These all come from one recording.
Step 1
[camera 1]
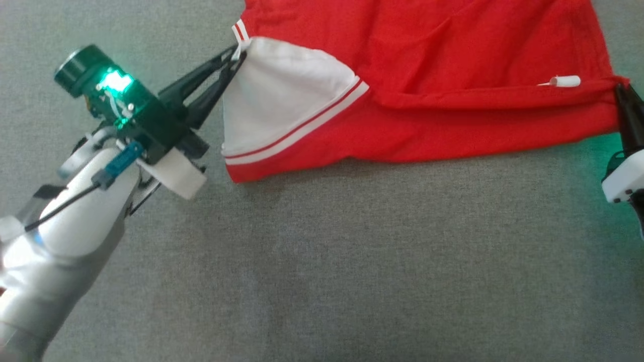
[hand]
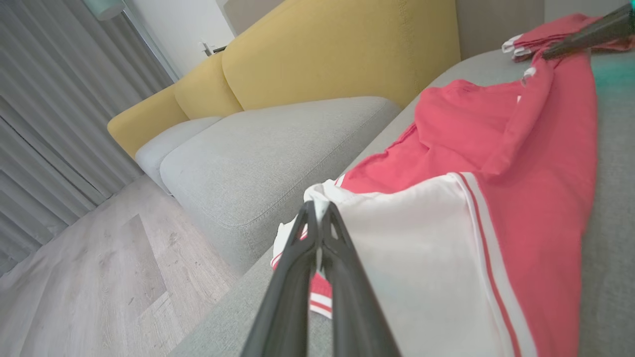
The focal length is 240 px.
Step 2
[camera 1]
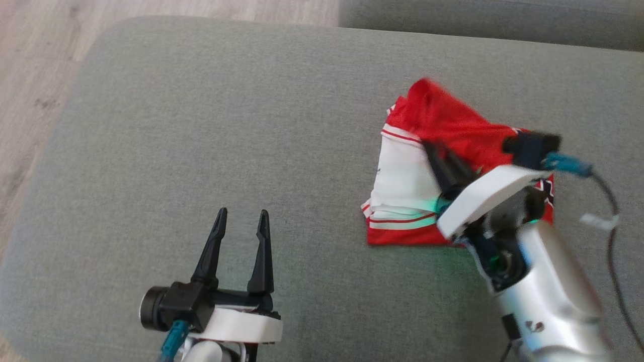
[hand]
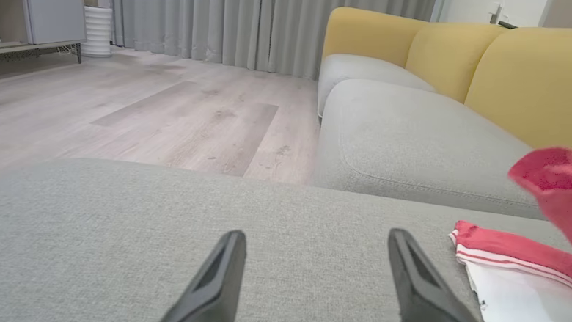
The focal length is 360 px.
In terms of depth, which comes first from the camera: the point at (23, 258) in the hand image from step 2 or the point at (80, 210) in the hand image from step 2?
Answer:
the point at (23, 258) in the hand image from step 2
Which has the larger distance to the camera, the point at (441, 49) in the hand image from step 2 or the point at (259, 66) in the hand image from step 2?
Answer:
the point at (259, 66) in the hand image from step 2
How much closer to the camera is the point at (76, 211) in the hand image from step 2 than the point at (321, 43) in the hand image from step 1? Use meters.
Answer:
0.447m
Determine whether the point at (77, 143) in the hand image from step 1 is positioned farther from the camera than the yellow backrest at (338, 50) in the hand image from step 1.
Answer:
yep
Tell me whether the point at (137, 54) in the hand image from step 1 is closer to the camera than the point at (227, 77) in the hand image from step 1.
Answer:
nope
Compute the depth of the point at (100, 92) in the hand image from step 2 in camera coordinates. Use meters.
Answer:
2.096m
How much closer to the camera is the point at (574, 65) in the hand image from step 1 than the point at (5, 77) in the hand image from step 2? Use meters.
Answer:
1.891m
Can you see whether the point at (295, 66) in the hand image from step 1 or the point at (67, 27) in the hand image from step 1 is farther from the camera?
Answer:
the point at (67, 27) in the hand image from step 1
